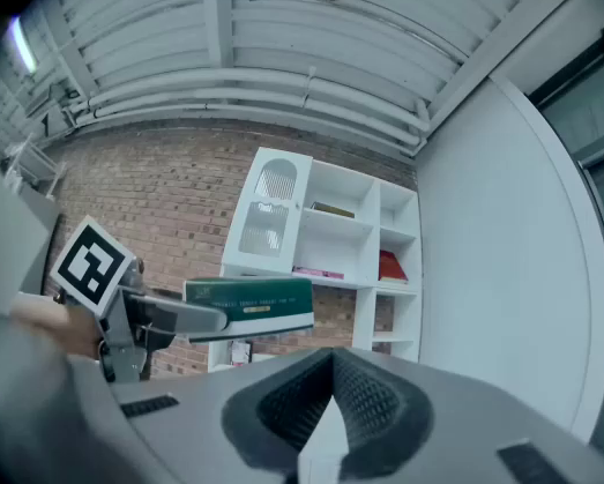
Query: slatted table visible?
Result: no
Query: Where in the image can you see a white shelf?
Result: [337, 245]
